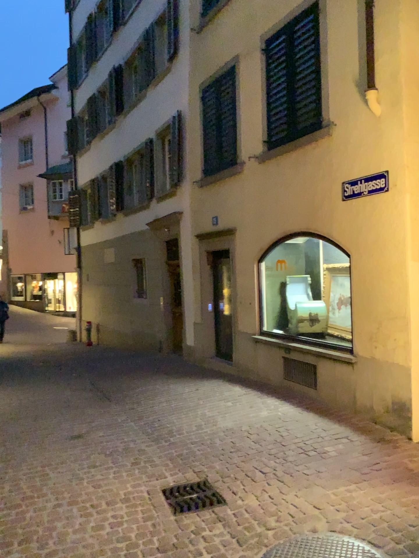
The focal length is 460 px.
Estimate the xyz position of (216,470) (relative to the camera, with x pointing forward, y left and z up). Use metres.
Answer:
(3.81, -0.06, -1.63)

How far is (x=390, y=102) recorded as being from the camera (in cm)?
451

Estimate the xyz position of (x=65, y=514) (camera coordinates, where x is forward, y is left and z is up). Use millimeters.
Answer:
(3162, 979, -1654)

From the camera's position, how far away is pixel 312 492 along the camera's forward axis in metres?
3.29

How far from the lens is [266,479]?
3564 mm

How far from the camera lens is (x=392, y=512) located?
2.96 meters

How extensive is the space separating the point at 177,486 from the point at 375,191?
10.8ft

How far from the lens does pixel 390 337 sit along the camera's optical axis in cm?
459

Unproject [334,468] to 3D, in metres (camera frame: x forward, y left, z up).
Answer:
(3.69, -1.00, -1.57)

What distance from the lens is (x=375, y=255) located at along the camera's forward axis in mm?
4695

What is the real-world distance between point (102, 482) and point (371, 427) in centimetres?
265

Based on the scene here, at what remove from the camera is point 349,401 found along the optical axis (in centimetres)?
493

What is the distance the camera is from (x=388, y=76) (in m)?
4.51

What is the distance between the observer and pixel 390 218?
4.59m
